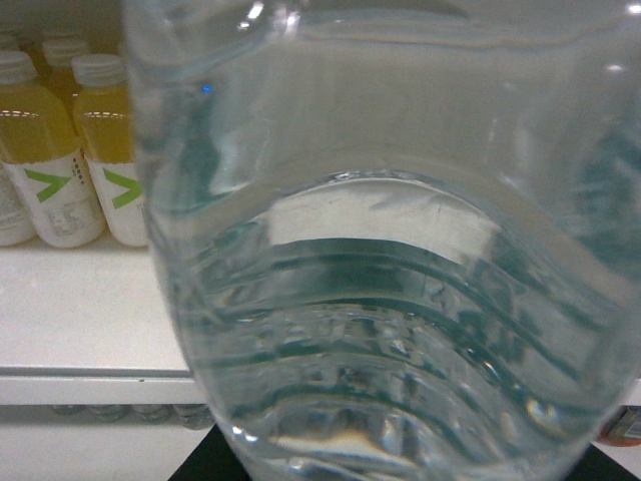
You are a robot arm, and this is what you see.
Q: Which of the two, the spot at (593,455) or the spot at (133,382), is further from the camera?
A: spot at (133,382)
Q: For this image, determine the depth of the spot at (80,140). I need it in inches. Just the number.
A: 14.9
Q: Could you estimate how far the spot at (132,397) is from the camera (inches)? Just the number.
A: 12.8
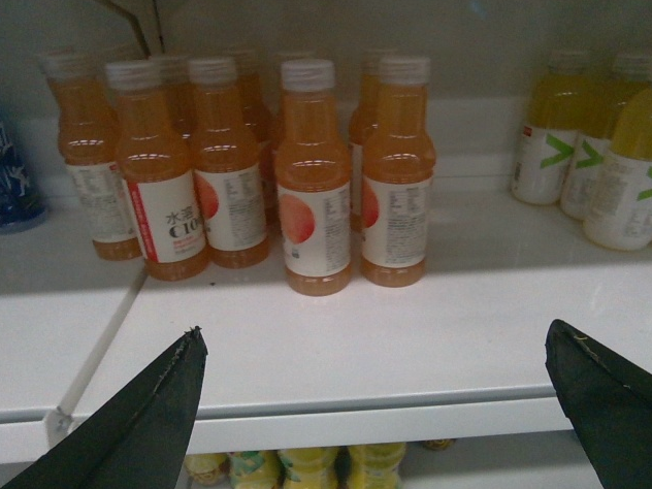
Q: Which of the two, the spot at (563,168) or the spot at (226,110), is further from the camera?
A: spot at (563,168)
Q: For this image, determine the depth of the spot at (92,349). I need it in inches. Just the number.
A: 12.9
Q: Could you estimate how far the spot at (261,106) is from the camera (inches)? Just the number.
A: 17.8
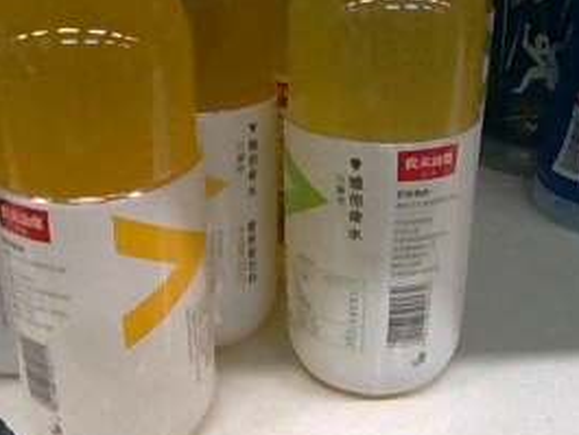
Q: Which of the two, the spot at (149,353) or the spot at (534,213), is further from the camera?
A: spot at (534,213)
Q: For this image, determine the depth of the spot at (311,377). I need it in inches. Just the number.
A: 12.9
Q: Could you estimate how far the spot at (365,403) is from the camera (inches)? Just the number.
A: 12.4
